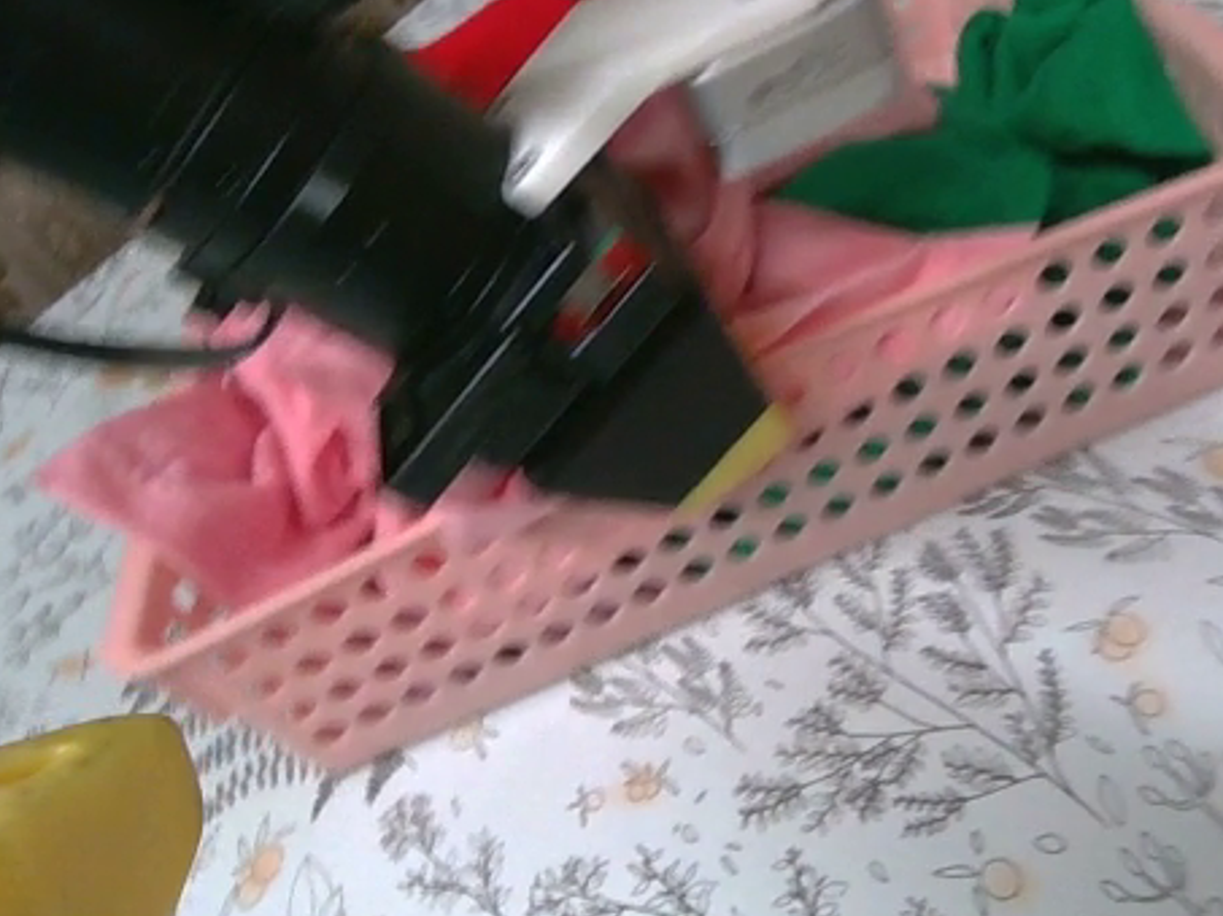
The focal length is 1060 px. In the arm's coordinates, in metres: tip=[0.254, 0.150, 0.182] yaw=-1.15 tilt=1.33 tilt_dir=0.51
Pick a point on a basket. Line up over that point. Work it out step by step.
Basket: at (1140, 303)
Spot straight below the gripper: below the image
Error right in the image ~ 0.081 m
Error up in the image ~ 0.168 m
Image right, in the arm's axes = (cos(yaw), sin(yaw)) = (cos(-1.15), sin(-1.15)) = (0.408, -0.913)
Image up, in the arm's axes = (-sin(yaw), cos(yaw)) = (0.913, 0.408)
Move = error right * image right + error up * image up = 0.081 * (0.408, -0.913) + 0.168 * (0.913, 0.408) = (0.186, -0.005) m
Target = tip + move = (0.254, 0.150) + (0.186, -0.005) = (0.440, 0.145) m
Distance to move = sqrt(0.186**2 + (-0.005)**2) = 0.186 m
Lined up to begin with (within 0.02 m)? 0.186 >= 0.02, so no
